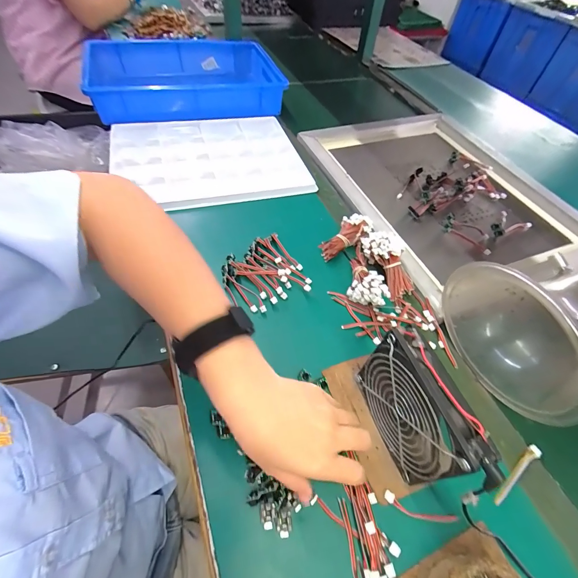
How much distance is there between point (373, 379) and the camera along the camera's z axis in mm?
322

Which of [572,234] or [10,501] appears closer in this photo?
[10,501]

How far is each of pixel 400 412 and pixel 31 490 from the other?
289 mm

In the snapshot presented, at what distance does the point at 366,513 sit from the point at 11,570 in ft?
0.868

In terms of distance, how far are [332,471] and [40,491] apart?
207mm

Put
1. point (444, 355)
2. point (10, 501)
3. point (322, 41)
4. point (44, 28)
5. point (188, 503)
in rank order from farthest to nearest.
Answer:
1. point (322, 41)
2. point (44, 28)
3. point (188, 503)
4. point (444, 355)
5. point (10, 501)

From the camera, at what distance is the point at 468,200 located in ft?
2.015

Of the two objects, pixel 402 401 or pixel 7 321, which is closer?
pixel 7 321

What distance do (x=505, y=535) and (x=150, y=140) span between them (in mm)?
802

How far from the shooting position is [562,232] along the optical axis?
577 mm

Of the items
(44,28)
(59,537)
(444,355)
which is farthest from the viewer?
(44,28)

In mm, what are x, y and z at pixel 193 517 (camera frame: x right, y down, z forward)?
(-142, 338, 452)

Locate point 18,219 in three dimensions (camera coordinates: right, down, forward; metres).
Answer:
(-0.175, -0.045, 0.197)

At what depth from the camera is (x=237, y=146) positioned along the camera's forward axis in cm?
65.0

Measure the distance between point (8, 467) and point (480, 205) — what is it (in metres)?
0.765

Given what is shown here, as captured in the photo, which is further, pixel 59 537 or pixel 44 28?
pixel 44 28

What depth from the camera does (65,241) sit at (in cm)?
20.5

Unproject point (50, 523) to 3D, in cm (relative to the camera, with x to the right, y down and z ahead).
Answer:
(-16.7, 16.5, 21.4)

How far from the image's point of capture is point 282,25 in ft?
4.383

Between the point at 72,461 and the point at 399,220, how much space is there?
581 millimetres

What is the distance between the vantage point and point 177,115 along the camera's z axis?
2.198 feet

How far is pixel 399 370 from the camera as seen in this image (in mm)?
278

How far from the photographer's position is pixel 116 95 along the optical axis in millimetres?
593
